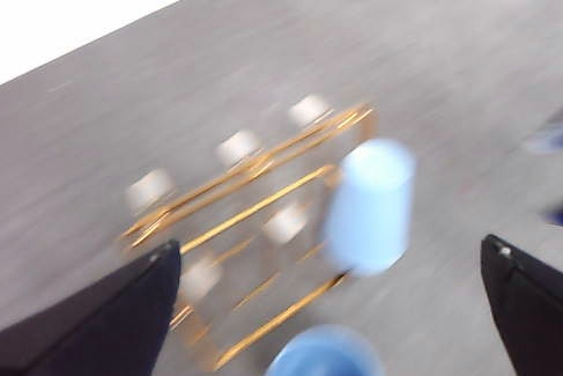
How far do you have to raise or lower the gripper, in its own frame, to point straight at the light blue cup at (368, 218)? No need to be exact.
15 cm down.
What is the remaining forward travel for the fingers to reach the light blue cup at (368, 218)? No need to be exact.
30 cm.
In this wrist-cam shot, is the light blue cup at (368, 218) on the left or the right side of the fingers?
Right.
